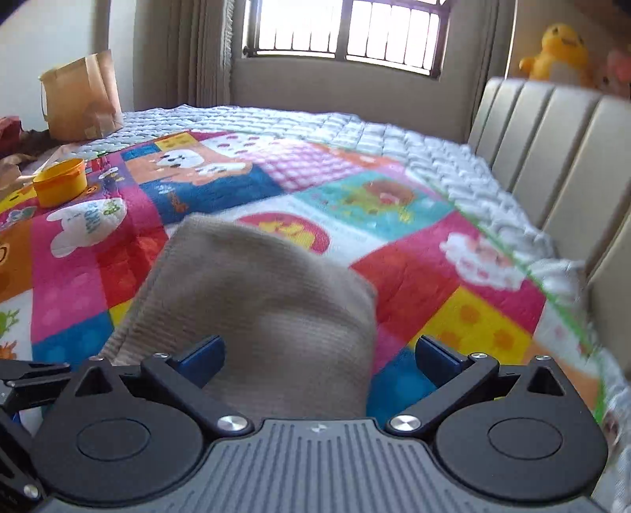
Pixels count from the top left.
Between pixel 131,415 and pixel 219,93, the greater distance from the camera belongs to pixel 219,93.
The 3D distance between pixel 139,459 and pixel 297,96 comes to 84.2 inches.
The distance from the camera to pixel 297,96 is 70.6 inches.
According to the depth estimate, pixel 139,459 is 1.6 inches from the camera.
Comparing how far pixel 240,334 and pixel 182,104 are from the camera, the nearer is pixel 240,334.
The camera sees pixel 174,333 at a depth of 6.1 inches.
